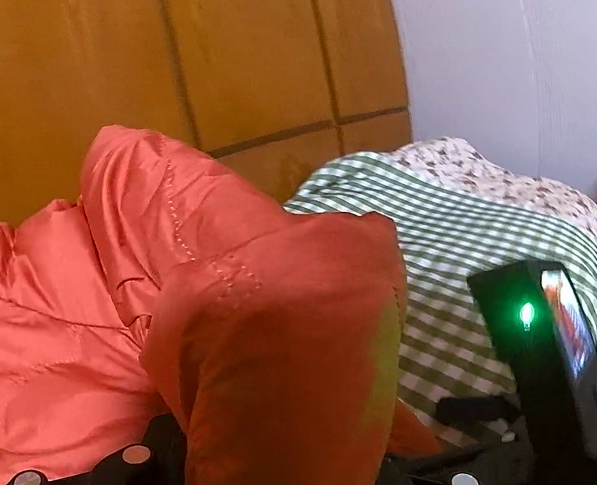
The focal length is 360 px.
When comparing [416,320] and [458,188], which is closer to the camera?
[416,320]

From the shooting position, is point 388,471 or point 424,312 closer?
point 388,471

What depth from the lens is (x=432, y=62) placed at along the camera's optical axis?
0.949 m

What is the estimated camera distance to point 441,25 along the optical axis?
0.873 m

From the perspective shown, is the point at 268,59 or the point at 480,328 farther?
the point at 268,59

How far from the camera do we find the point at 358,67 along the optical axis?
0.846 metres

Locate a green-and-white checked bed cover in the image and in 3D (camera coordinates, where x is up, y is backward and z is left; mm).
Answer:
(454, 236), at (15, -499, -230)

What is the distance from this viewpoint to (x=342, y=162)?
0.746 metres

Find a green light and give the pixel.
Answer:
(527, 312)

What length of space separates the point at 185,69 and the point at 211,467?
59.4 centimetres

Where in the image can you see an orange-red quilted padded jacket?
[59, 330]

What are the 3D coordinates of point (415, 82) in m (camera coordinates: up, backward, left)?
(0.507, -1.010, -0.373)

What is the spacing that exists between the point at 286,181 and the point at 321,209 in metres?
0.145

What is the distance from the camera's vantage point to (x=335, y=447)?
6.3cm

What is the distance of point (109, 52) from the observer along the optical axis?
1.398 ft

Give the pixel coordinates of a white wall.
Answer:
(542, 24)

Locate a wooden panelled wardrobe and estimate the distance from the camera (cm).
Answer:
(42, 53), 35.3 cm

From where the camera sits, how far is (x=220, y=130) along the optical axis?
1.977ft

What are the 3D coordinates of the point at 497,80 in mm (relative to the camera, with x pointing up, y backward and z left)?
(483, -854, -581)

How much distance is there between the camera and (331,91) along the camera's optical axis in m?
0.790

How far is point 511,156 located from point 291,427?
1.109 metres

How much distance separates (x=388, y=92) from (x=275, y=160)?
48.8 cm
